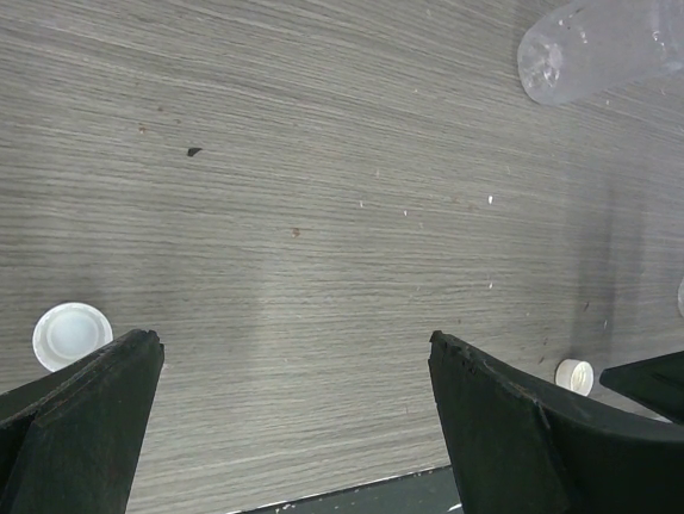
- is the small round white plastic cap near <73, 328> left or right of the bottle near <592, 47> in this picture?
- Left
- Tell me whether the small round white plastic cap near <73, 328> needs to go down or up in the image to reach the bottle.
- Up
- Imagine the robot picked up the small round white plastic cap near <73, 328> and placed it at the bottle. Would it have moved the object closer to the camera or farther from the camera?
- Farther
